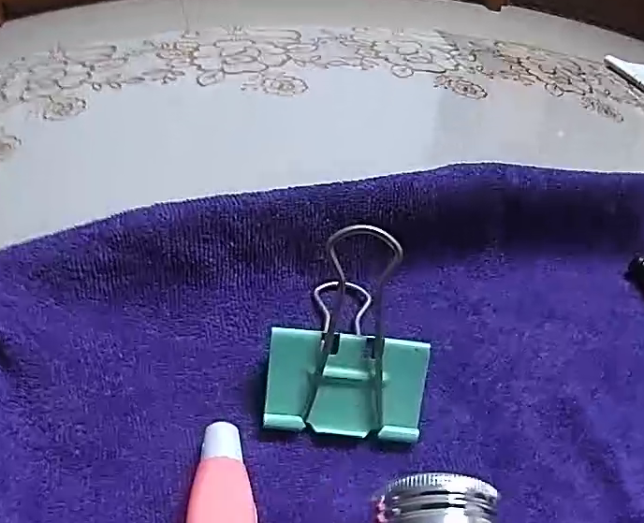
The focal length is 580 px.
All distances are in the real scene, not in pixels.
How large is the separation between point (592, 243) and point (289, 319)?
0.129m

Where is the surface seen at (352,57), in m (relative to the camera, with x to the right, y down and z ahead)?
(0.023, -0.129, 0.346)

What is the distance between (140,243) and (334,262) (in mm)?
59

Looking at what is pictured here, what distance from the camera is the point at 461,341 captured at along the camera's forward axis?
176 mm

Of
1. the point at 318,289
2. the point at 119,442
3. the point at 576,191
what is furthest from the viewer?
the point at 576,191

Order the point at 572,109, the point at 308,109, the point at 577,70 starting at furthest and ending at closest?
the point at 577,70, the point at 572,109, the point at 308,109

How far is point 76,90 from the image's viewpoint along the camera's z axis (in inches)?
11.61

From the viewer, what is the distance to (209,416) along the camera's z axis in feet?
0.470

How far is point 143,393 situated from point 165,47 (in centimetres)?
26.9

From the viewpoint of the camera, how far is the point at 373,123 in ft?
0.927

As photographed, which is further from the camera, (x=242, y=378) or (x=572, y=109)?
(x=572, y=109)

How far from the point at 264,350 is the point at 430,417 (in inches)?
1.97

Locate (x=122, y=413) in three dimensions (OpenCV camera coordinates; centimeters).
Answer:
(-5.1, 3.7, 13.6)

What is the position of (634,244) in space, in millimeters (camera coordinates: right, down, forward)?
(131, -16, 219)

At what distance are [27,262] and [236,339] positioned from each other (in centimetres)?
6.2

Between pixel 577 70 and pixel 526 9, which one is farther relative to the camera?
pixel 526 9

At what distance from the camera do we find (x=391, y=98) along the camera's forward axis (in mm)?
306

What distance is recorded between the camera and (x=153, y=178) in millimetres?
233

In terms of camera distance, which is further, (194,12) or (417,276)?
(194,12)

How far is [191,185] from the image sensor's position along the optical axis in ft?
0.754

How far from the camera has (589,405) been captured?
0.539 feet

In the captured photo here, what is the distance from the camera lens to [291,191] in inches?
6.63

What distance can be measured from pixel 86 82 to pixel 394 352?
253mm
